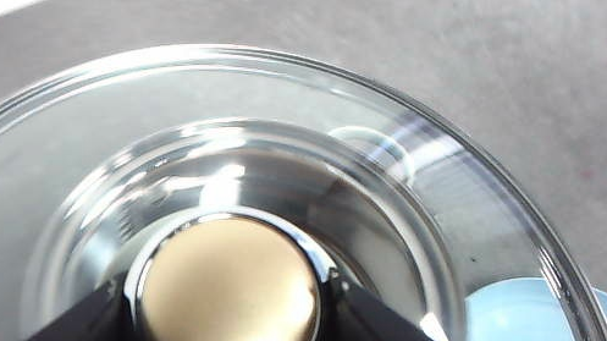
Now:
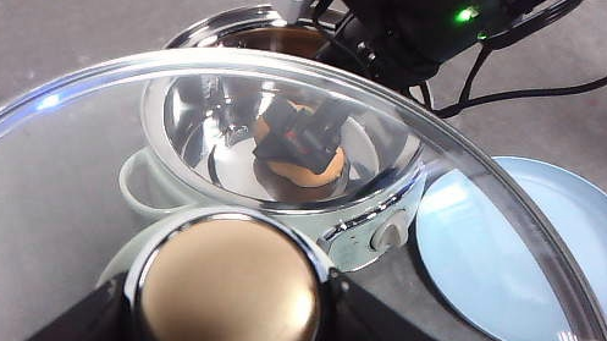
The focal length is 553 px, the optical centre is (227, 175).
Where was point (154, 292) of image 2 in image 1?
moved
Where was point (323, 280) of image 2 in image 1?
on the gripper
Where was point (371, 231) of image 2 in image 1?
out of view
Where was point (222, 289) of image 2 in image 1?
moved
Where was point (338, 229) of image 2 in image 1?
out of view
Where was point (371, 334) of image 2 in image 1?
on the gripper
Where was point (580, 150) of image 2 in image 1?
[588, 244]
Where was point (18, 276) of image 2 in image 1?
out of view
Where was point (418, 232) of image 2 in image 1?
out of view
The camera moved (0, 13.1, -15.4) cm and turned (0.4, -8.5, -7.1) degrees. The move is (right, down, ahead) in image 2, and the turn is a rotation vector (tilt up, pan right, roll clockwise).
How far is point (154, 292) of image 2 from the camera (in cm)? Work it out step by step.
Match in image 1: it moved, so can't triangulate
Depth ≈ 11.0 cm
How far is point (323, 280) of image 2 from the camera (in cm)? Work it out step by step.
Match in image 1: it moves with the camera, so can't triangulate
Depth ≈ 11.7 cm
